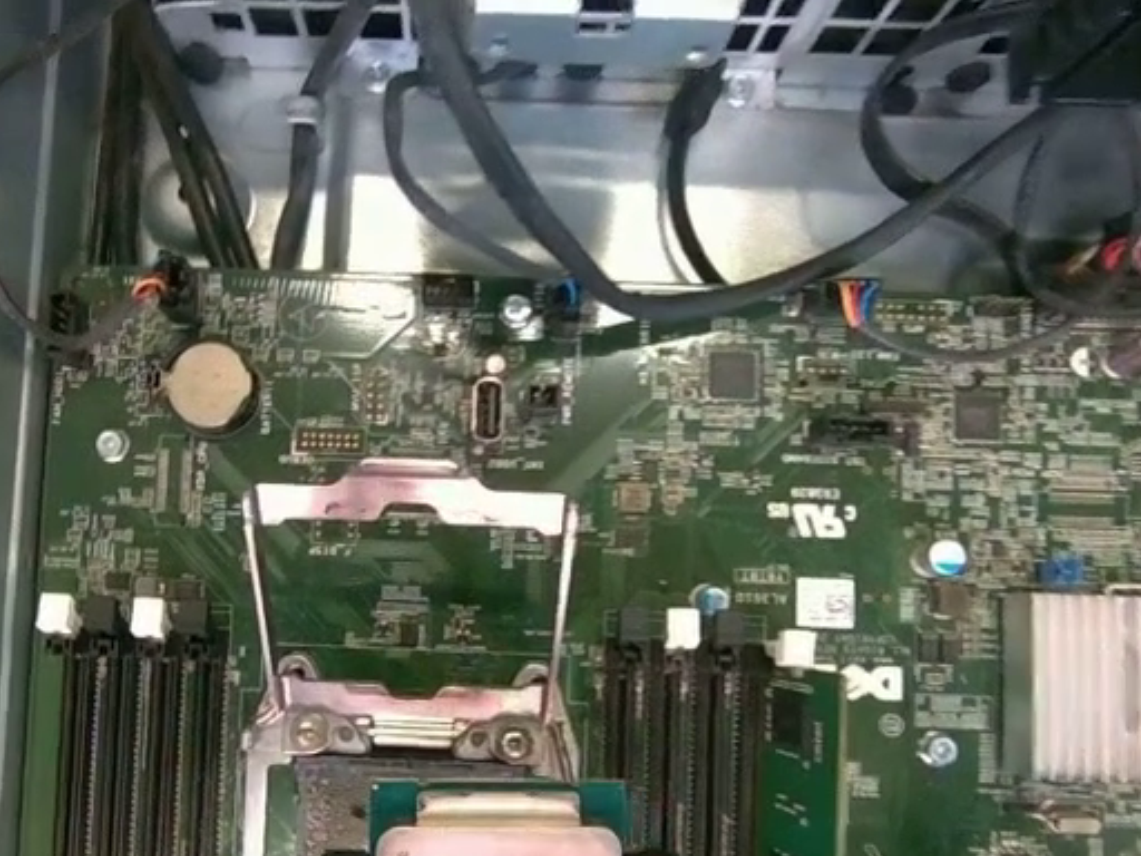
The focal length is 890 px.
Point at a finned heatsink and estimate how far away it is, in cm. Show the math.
Location: (1081, 678)
Edges: (1084, 594), (1084, 781)
Apparent span = 781 - 594 = 187 px
Real span ≈ 4.1 cm
Distance = focal length · real span / apparent span = 890 · 4.1 / 187 = 19.5 cm
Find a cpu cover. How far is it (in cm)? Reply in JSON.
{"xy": [411, 504], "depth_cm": 20.7}
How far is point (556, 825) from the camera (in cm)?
15.4
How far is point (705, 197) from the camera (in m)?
0.225
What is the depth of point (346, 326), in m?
0.211
